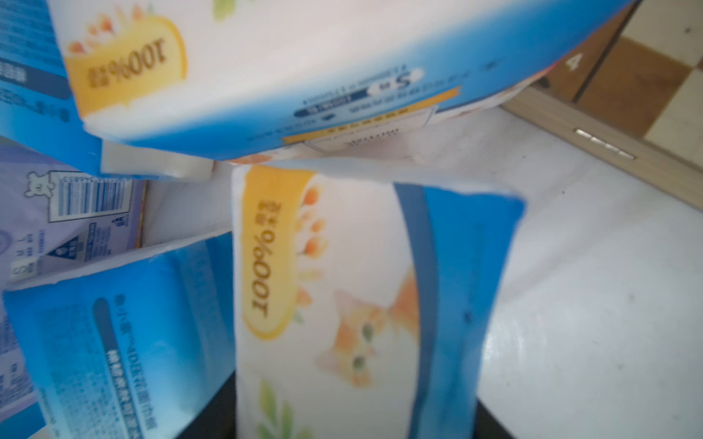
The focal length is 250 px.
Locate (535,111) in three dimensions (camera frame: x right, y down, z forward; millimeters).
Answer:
(85, -41, 108)

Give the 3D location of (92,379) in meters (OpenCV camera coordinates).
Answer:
(-0.100, 0.063, 0.098)

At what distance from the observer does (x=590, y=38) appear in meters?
0.09

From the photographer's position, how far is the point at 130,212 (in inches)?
6.07

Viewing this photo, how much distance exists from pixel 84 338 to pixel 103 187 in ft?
0.26

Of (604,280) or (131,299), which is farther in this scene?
(604,280)

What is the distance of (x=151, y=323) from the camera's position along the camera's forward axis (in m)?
0.10

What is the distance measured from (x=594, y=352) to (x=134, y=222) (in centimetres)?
27.3

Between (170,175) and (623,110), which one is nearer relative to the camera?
(623,110)

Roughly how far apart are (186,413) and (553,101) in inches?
7.23

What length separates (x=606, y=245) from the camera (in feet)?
0.39

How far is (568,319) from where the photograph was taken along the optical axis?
0.13 metres

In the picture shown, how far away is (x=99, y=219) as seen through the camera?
5.44 inches

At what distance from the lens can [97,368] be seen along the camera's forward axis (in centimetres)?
9.7

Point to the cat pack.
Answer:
(334,304)

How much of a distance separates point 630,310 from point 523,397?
67mm

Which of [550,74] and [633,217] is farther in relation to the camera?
[633,217]

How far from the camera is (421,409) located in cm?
5.0
